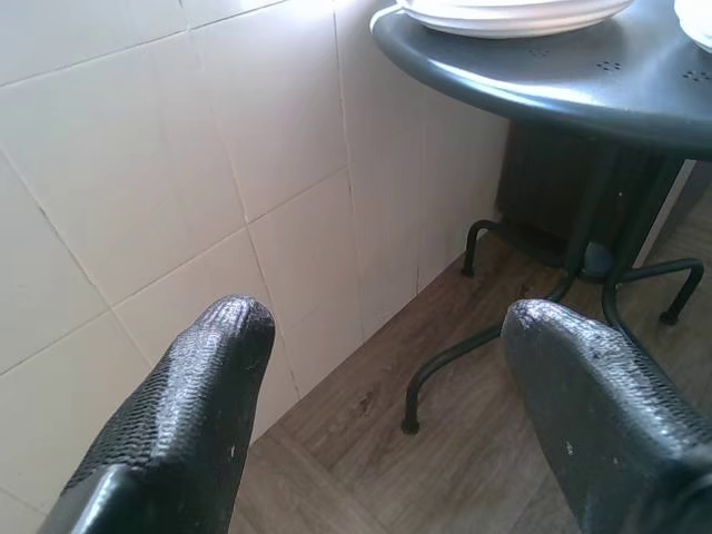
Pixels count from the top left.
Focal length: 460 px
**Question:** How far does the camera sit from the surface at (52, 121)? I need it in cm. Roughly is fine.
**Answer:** 41

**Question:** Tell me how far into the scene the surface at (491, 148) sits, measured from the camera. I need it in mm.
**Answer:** 1005

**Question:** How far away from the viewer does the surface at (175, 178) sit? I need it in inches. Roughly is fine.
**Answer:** 20

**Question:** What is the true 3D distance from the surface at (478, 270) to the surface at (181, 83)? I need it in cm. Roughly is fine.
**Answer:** 82

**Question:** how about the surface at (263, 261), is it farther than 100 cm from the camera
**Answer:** No.

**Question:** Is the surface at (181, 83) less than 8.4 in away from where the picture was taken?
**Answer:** No.

